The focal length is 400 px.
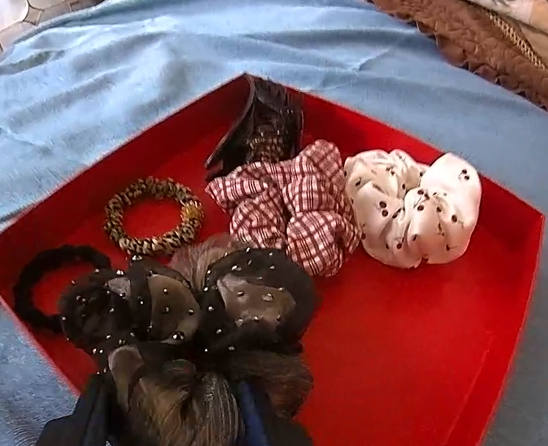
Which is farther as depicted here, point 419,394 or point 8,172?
point 8,172

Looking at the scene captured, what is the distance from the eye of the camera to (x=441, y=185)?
19.9 cm

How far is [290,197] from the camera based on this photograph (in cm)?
20.0

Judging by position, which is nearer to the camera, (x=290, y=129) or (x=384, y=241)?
(x=384, y=241)

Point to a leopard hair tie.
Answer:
[153,216]

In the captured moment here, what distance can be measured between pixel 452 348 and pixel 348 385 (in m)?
0.060

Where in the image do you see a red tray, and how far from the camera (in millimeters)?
(406,352), 178 millimeters

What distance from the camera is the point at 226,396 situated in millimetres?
103

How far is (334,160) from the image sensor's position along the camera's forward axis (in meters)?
0.212

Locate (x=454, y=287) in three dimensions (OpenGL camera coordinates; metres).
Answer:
(0.102, -0.031, -0.204)

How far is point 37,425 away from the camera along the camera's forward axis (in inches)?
5.34

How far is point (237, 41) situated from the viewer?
1.336ft

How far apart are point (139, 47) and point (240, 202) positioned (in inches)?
11.64

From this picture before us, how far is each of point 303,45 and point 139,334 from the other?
388 millimetres

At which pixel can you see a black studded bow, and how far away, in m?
(185, 313), 0.119 m

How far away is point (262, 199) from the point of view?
0.657ft

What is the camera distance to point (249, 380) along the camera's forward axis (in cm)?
10.9

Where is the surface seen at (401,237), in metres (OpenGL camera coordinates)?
(0.065, -0.006, -0.195)

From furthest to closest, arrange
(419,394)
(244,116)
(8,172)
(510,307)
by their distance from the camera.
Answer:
(8,172), (244,116), (510,307), (419,394)

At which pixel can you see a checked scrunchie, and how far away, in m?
[289,210], 0.199 m

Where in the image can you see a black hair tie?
(56, 281)

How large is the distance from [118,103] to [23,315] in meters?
0.225

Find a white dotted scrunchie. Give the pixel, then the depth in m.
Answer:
[412,206], 0.191 m
